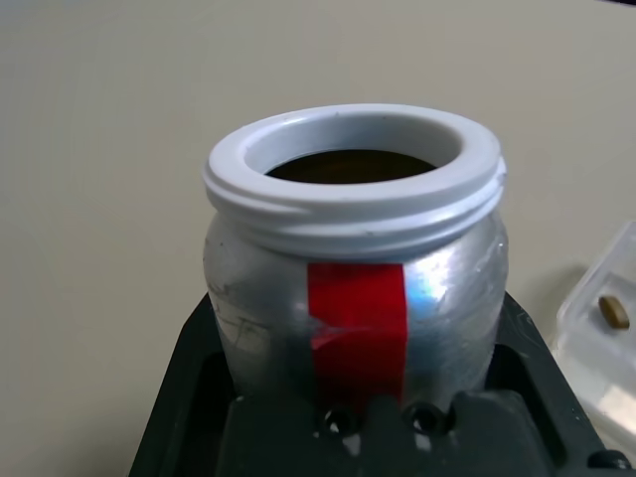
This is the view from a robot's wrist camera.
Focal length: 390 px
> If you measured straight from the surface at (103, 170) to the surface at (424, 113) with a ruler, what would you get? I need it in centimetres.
Roughly 27.9cm.
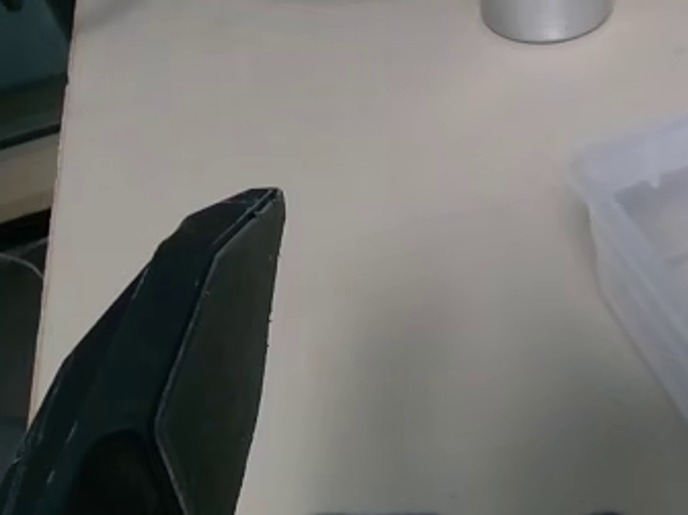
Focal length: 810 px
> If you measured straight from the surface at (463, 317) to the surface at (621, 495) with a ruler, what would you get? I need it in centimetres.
Roughly 6.2cm.
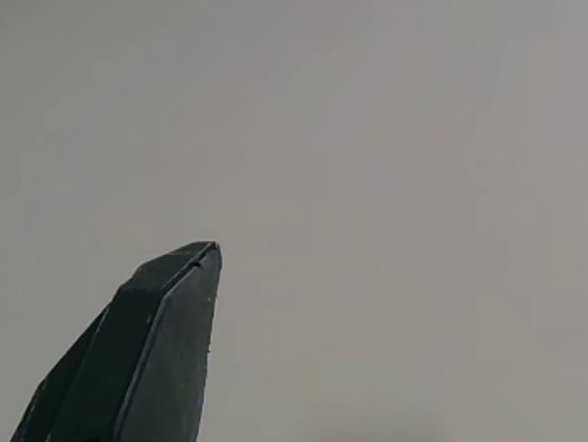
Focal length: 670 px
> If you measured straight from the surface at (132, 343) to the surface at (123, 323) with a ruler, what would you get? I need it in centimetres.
Roughly 0.5cm.
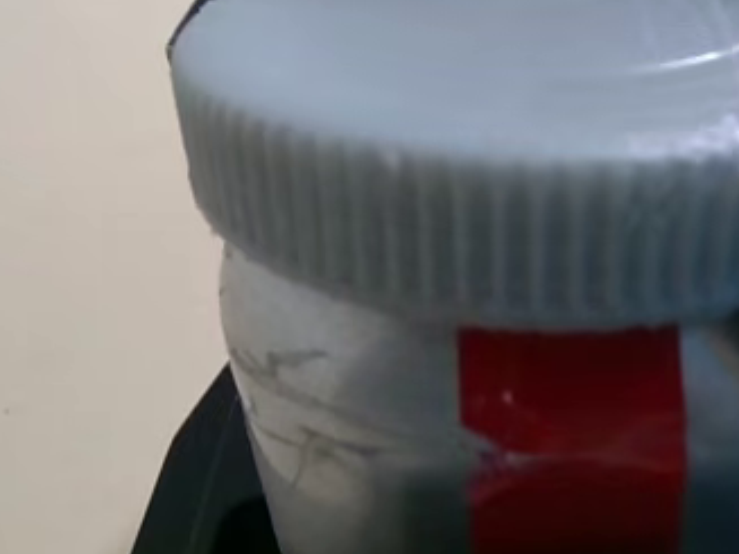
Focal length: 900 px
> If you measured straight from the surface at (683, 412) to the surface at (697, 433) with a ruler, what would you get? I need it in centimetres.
Roughly 0.2cm.
